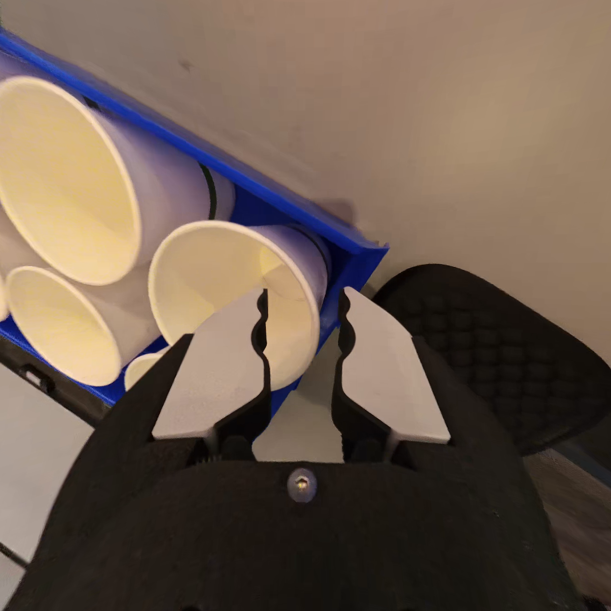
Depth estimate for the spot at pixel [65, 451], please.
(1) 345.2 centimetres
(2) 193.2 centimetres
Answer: (2) 193.2 centimetres
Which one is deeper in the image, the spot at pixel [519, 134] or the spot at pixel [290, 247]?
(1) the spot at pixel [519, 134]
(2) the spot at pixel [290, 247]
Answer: (1) the spot at pixel [519, 134]
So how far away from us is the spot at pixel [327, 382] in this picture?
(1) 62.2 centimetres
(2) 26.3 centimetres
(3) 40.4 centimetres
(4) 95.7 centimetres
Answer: (2) 26.3 centimetres
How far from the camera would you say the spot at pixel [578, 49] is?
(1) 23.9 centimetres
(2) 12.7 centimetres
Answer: (2) 12.7 centimetres
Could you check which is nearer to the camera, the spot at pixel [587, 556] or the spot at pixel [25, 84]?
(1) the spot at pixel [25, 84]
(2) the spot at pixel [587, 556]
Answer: (1) the spot at pixel [25, 84]
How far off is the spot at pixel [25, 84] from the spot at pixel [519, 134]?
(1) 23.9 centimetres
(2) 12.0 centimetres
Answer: (1) 23.9 centimetres
